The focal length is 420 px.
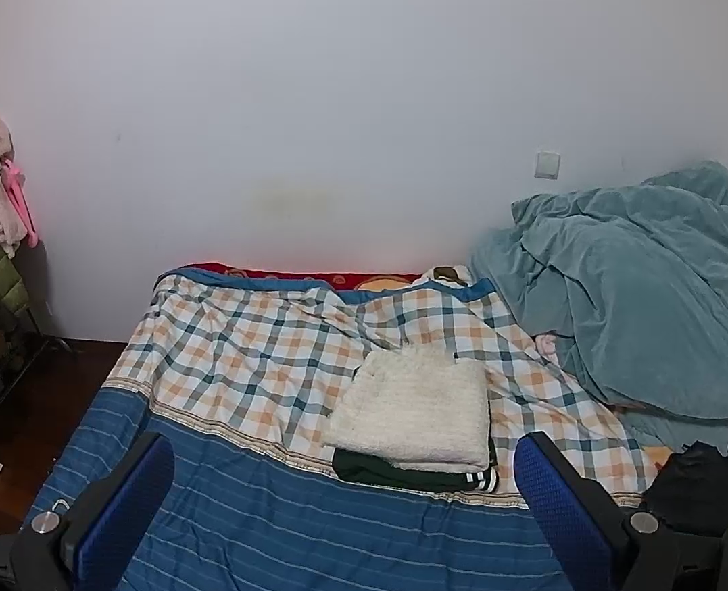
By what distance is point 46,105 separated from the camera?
1.090 metres

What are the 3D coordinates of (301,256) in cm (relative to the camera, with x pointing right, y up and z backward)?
(-20.8, 13.1, -136.5)

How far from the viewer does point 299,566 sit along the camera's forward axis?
59.2 centimetres

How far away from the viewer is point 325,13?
0.955 meters

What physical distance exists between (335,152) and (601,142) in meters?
0.816

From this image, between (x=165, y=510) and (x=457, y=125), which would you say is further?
(x=457, y=125)

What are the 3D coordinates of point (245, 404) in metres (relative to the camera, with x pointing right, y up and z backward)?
(-0.274, -0.250, -0.907)

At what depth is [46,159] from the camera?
3.983 feet

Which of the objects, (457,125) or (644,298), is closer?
(644,298)

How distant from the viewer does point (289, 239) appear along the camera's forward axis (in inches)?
52.68

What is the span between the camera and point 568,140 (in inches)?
42.14

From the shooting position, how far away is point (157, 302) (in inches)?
47.11

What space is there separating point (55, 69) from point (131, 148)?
482mm

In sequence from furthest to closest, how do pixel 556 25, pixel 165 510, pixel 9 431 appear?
pixel 9 431 > pixel 556 25 > pixel 165 510

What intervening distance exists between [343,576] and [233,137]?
1.190 m

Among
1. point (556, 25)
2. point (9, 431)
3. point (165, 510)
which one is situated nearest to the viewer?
point (165, 510)

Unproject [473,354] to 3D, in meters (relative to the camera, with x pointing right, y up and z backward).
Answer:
(0.265, -0.141, -0.972)

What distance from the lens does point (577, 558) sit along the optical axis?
0.242 ft

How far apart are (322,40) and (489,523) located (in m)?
1.230

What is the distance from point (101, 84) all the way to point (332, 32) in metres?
0.799

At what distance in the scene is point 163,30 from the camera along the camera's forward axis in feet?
3.211

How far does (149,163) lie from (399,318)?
0.977 m

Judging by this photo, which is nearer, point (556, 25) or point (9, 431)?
point (556, 25)
